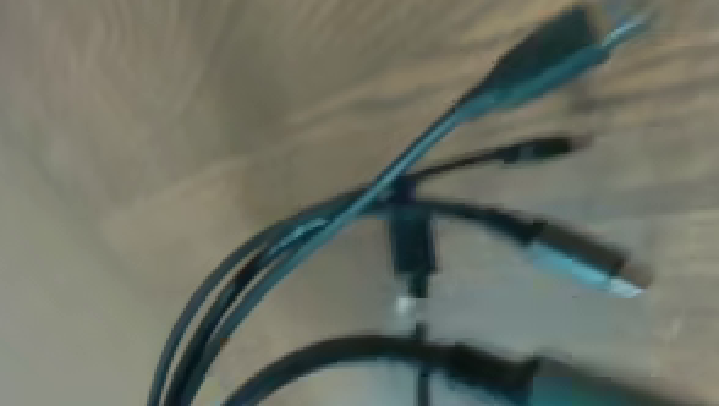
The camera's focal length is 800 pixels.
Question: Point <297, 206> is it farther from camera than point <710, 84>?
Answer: yes

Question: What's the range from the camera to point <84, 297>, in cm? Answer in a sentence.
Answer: The distance between the lens and point <84, 297> is 97.7 cm.

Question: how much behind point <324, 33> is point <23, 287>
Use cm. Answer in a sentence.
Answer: From the viewpoint, point <23, 287> is farther than point <324, 33> by approximately 60.6 cm.

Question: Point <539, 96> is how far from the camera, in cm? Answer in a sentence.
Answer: Point <539, 96> has a depth from the camera of 26.5 cm.

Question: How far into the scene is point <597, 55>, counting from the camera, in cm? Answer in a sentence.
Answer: The depth at point <597, 55> is 22.1 cm.

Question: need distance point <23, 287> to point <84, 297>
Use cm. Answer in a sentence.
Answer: The estimated distance from point <84, 297> to point <23, 287> is 6.6 cm.

